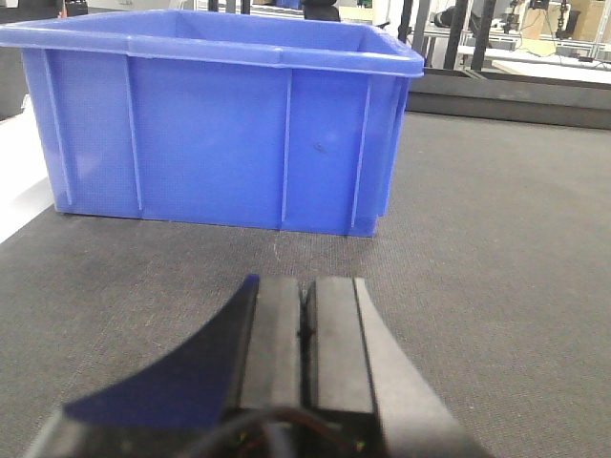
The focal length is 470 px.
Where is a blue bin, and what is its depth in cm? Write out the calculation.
Location: (220, 142)
Opposite edges: (32, 104), (399, 132)
Span in the image = sqrt((399 - 32)^2 + (132 - 104)^2) = 368 px
True span ≈ 32.1 cm
Distance from the camera = focal length * true span / span in the image = 470 * 32.1 / 368 = 41.0 cm
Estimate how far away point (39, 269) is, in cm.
37.1
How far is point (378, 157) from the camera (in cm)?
42.8
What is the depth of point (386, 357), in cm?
8.7
